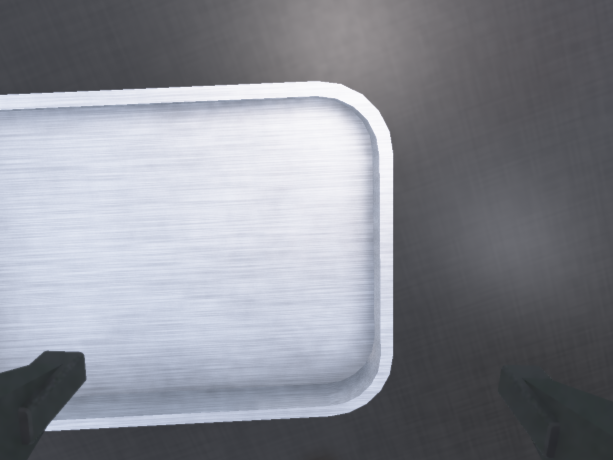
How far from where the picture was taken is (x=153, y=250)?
23.3cm

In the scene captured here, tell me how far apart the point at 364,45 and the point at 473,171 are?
8.4 centimetres

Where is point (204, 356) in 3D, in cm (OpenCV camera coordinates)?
(-5.7, 7.0, 24.8)

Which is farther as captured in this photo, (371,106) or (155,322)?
(155,322)

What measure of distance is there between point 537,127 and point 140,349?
239mm

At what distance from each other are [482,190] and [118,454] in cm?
25.7

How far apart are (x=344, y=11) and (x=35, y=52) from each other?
147mm

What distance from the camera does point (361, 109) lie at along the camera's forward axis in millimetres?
197

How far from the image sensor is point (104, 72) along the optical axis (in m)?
0.214

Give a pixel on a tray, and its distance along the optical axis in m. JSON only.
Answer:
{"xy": [195, 249], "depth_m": 0.233}

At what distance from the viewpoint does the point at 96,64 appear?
0.213m

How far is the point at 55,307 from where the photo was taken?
24.0 centimetres

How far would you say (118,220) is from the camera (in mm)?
228

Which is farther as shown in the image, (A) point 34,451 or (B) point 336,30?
(A) point 34,451

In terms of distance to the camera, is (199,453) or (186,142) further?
(199,453)

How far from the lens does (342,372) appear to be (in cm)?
25.2

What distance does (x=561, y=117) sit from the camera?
0.222 meters

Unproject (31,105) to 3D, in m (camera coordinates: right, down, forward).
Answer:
(-0.120, -0.054, 0.195)
